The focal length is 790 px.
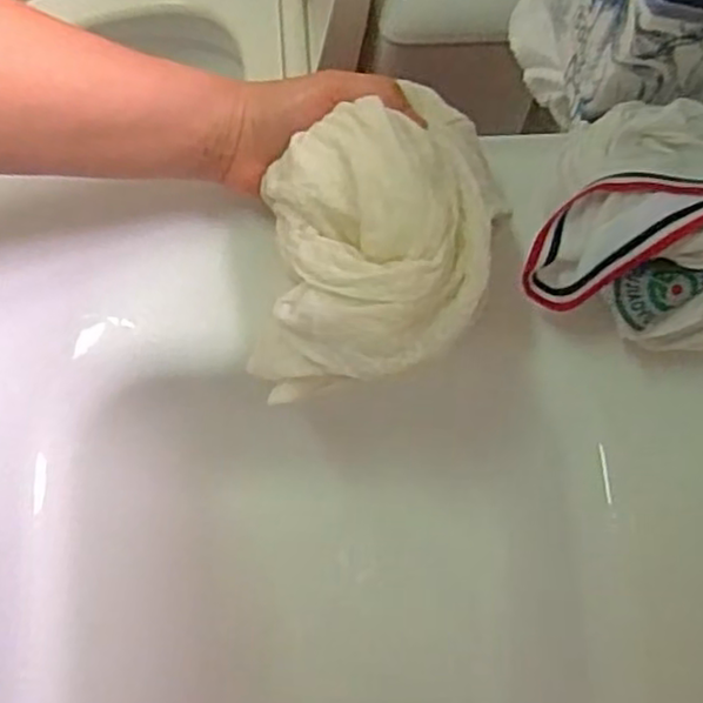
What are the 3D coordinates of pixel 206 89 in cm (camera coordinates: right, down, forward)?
(-7.7, -13.8, 42.1)

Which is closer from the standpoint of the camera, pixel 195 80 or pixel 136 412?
pixel 195 80

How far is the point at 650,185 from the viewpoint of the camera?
398 mm

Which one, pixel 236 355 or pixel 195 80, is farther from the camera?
pixel 236 355

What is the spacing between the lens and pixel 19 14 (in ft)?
1.194

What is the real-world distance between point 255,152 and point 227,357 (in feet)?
0.410

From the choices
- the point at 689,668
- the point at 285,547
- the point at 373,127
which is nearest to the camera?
the point at 373,127

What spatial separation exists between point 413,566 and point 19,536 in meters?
0.247

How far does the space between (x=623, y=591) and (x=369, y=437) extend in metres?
0.183

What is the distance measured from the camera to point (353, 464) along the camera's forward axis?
51.3 centimetres

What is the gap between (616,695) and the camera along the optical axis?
0.473m

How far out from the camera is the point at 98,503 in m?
0.500

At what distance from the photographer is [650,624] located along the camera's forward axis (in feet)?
1.548

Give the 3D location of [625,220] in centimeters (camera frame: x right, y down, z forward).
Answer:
(13.8, -6.5, 39.8)

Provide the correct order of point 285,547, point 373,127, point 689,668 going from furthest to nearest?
point 285,547 → point 689,668 → point 373,127

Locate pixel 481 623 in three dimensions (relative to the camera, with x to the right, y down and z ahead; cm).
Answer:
(8.4, 17.7, 50.7)

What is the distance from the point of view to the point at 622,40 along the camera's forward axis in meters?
0.436

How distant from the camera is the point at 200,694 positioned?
0.518 metres

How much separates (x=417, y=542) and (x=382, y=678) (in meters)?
0.096

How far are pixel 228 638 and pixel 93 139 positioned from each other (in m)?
0.327

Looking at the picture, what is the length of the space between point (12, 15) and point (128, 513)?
29.3 centimetres

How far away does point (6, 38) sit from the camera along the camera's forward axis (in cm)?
35.4

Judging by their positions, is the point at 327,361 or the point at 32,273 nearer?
the point at 327,361
